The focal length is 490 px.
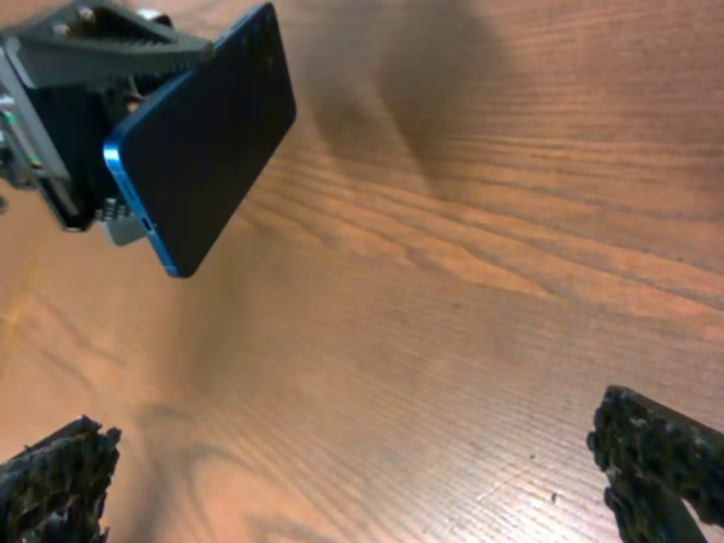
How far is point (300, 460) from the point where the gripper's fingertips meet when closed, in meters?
0.274

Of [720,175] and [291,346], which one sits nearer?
[720,175]

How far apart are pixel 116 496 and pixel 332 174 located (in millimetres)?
394

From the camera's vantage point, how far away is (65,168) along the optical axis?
0.230 meters

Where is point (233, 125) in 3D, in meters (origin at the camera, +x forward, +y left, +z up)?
(0.245, 0.066, 0.074)

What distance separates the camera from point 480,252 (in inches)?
11.80

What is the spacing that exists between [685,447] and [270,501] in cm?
33.7

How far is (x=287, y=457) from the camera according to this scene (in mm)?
356

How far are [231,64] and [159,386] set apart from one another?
35.8 centimetres

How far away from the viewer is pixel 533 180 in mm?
289

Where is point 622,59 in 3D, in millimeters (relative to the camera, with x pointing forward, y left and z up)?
(273, -142, 116)

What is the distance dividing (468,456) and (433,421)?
0.091 feet

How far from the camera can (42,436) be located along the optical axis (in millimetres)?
629

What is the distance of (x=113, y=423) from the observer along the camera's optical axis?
521mm

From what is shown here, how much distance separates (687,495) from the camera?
0.233 ft

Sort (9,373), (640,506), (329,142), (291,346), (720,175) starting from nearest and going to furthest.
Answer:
(640,506), (720,175), (291,346), (329,142), (9,373)

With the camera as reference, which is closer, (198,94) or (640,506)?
(640,506)

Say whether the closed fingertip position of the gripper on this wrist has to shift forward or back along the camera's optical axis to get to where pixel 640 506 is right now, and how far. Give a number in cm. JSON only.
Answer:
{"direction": "back", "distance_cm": 1.7}

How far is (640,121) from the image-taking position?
261 millimetres

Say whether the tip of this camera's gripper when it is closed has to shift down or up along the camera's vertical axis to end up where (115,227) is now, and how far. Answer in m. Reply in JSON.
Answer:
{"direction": "up", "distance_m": 0.059}

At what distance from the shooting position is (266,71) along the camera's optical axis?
273 millimetres

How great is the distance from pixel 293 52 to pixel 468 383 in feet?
1.169

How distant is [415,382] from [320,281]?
113 millimetres

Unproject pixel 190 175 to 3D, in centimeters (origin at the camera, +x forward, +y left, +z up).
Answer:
(21.6, 7.7, 4.3)

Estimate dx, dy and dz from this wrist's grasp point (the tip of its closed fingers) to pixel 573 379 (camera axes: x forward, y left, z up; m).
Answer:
(0.158, -0.112, -0.020)

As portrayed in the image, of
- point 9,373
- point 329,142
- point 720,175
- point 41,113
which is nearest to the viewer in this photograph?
point 41,113

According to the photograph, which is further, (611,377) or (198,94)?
(611,377)
